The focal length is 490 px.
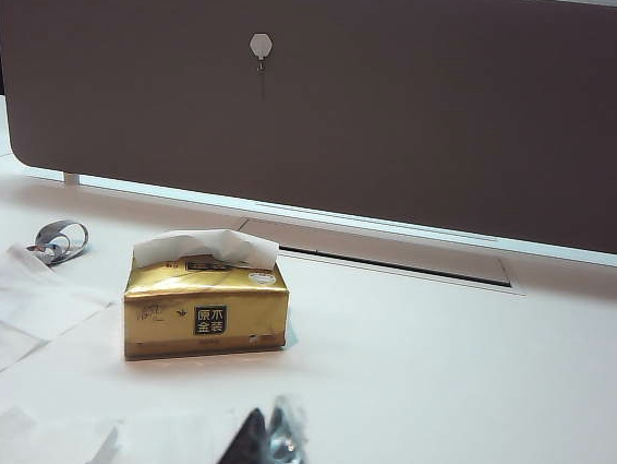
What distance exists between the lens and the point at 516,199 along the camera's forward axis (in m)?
0.700

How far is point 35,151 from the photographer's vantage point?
2.657 feet

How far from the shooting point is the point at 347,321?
0.503 m

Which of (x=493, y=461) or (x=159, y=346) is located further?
(x=159, y=346)

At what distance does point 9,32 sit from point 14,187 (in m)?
0.232

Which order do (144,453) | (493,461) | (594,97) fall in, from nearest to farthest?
(144,453)
(493,461)
(594,97)

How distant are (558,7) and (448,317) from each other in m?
0.407

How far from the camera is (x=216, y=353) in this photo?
432 millimetres

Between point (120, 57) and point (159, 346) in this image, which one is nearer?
point (159, 346)

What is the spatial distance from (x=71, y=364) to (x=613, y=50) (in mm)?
690

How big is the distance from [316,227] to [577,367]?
0.392 m

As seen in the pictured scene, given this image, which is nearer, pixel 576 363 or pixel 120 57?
pixel 576 363

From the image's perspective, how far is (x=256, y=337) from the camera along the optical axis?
437mm

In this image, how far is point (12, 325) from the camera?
1.440 feet

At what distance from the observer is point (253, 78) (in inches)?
27.75

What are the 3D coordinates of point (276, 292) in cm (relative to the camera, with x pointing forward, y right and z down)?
(42.7, -2.8, 5.1)

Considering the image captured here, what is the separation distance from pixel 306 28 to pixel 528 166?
0.357 m

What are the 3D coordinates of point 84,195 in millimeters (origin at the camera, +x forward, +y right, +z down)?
(775, -347, -56)

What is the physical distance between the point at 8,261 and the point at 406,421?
42.6cm

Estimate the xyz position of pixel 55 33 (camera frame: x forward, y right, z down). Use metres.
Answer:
(0.731, -0.372, -0.292)

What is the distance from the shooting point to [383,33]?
65.2cm

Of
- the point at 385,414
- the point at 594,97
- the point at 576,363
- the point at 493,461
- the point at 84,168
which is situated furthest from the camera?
the point at 84,168

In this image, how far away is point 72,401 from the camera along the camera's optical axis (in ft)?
1.193
